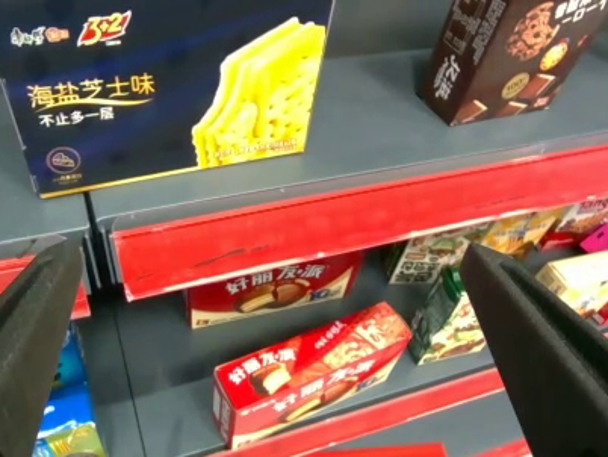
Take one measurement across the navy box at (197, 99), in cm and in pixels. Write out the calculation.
Physical size ~ 16.5 cm
Edge pixels: (5, 99), (313, 99)
Size in the image = 313 - 5 = 308 px
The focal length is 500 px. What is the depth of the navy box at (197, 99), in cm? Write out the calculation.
Distance = focal length * physical size / size in the image = 500 * 16.5 / 308 = 26.8 cm
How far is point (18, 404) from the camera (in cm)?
8.3
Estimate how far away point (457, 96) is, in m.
0.332
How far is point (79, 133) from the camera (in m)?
0.264
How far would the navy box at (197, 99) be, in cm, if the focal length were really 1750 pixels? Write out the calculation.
Distance = focal length * physical size / size in the image = 1750 * 16.5 / 308 = 93.8 cm
